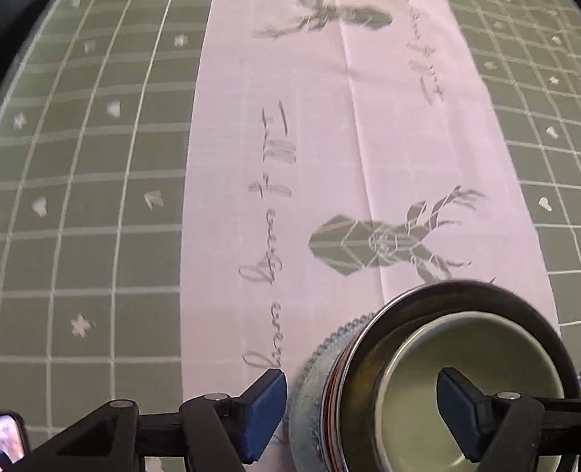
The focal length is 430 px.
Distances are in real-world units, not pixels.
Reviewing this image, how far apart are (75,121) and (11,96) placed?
101 millimetres

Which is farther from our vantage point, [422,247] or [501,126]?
[501,126]

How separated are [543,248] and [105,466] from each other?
1.254 ft

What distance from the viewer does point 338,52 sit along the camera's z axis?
1.374ft

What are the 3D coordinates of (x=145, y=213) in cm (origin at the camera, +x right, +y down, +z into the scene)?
(-11.1, -1.9, 32.0)

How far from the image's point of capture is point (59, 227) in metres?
0.307

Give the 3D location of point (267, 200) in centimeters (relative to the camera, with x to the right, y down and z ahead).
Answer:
(-1.8, -2.8, 33.4)

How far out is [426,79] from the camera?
1.368 feet

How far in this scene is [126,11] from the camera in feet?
1.393

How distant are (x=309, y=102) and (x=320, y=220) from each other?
0.400 ft

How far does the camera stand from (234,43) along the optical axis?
1.346ft

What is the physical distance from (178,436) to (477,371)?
0.509 feet

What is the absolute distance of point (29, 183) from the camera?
321 millimetres

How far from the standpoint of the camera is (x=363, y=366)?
0.168 meters

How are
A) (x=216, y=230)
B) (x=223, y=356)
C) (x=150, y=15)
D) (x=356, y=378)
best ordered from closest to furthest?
(x=356, y=378) → (x=223, y=356) → (x=216, y=230) → (x=150, y=15)

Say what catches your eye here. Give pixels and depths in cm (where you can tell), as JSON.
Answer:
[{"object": "dark metal bowl", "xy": [451, 294], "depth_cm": 18.5}, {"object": "green checked tablecloth", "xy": [68, 177], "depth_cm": 32.7}, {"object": "beaded blue glass plate", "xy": [310, 399]}, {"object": "pink table runner", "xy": [359, 119], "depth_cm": 38.0}, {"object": "pale green bowl", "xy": [478, 377]}]

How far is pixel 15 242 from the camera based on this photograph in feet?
0.977

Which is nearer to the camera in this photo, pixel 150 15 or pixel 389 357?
pixel 389 357
